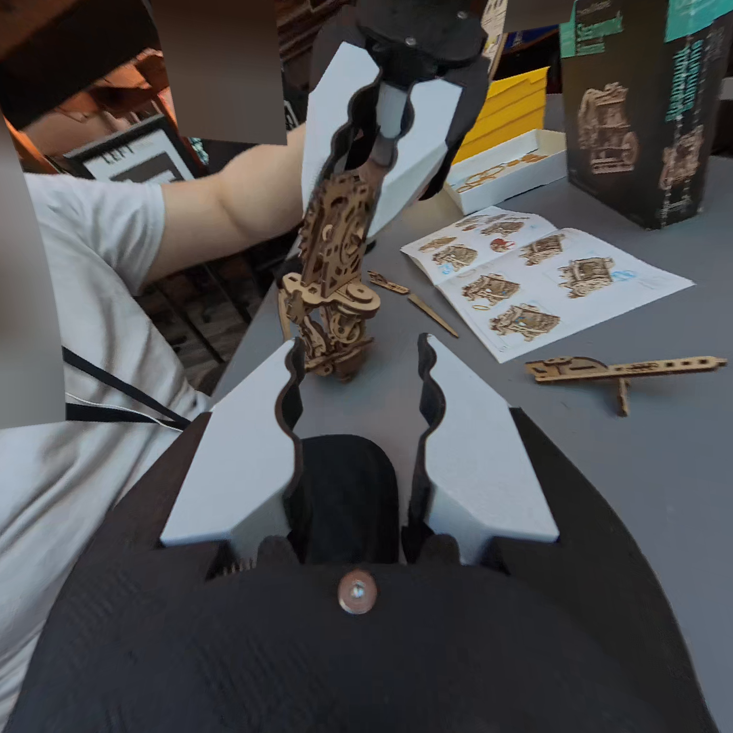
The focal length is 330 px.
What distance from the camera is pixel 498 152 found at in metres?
0.579

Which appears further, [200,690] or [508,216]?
[508,216]

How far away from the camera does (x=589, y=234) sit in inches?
12.10

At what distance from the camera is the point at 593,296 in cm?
25.6

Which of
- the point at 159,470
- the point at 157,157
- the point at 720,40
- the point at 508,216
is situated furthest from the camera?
the point at 157,157

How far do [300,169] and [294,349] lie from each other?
0.332 meters

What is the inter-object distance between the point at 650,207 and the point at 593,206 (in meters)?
0.091

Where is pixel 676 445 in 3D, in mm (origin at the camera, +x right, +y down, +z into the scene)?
(151, 38, 161)

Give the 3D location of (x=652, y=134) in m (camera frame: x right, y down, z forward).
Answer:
(0.218, -0.178, 0.252)

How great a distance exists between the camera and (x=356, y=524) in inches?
6.82

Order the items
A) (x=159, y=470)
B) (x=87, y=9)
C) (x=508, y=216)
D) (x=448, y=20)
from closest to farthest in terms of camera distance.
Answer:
(x=159, y=470) → (x=448, y=20) → (x=508, y=216) → (x=87, y=9)

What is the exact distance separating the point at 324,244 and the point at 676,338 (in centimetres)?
22.2

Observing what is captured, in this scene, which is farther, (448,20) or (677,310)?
(677,310)

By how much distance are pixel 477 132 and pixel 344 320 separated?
0.609 meters

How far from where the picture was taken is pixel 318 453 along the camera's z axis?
220mm

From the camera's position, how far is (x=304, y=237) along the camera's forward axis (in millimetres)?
148

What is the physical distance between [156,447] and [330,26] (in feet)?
1.197

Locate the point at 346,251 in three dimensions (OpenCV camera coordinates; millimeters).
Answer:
(-10, -55, 155)

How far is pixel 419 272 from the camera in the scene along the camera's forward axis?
405mm

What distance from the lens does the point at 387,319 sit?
1.151 feet

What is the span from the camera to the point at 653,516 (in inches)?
5.70

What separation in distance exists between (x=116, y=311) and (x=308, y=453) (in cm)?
30.2

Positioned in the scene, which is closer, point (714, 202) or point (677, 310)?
point (677, 310)
